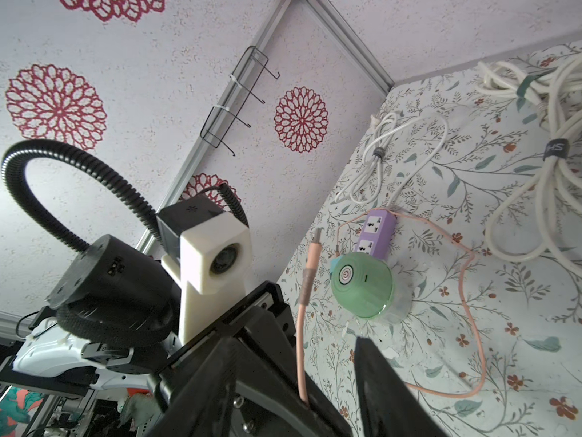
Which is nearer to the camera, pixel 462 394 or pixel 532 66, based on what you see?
pixel 462 394

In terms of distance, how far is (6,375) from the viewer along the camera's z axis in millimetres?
314

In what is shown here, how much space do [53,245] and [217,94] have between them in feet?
1.706

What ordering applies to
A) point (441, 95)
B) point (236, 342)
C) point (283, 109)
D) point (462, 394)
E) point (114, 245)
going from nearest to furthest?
point (236, 342), point (114, 245), point (462, 394), point (441, 95), point (283, 109)

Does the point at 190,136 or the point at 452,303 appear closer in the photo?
the point at 452,303

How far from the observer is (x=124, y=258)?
166 mm

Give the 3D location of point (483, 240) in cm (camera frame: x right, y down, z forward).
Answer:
(27.2, 2.9, 33.9)

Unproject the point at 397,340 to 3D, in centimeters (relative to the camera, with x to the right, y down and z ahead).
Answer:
(16.5, 17.6, 37.8)

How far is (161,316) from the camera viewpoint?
7.27 inches

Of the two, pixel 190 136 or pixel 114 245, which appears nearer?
pixel 114 245

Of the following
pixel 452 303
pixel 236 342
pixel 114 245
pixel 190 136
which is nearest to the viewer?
pixel 236 342

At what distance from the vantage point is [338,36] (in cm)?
67.4

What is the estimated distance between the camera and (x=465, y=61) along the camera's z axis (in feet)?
1.744

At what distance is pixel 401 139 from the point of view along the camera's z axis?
0.573 m

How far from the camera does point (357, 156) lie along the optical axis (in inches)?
27.38

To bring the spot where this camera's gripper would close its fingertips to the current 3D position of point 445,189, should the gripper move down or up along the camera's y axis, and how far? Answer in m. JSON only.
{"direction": "up", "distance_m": 0.096}

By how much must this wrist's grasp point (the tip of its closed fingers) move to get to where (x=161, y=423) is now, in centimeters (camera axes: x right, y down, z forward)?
(-3.4, -0.3, -3.5)

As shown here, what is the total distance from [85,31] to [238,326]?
2.237ft

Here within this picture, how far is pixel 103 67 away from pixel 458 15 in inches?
29.35

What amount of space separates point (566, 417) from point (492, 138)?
34.6 centimetres

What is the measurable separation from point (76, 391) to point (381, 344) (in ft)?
1.559

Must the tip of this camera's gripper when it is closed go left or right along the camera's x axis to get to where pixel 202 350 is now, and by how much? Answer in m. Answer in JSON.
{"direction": "left", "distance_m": 0.054}

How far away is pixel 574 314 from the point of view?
24.3cm

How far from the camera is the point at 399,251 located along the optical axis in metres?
0.444

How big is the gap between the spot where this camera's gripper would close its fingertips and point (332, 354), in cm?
42.5

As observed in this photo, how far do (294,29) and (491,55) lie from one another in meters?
0.460

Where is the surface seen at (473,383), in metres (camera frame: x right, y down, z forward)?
(0.214, 0.180, 0.284)
